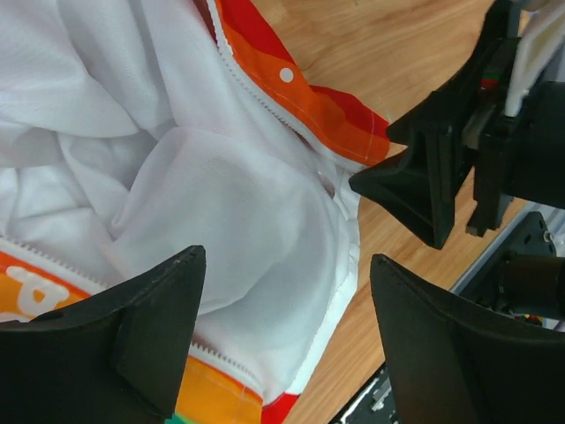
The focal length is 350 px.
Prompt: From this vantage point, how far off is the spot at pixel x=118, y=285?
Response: ~3.9 in

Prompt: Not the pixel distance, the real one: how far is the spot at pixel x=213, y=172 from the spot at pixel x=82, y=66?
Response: ~2.6 in

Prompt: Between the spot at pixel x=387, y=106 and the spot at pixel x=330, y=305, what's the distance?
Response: ~7.5 in

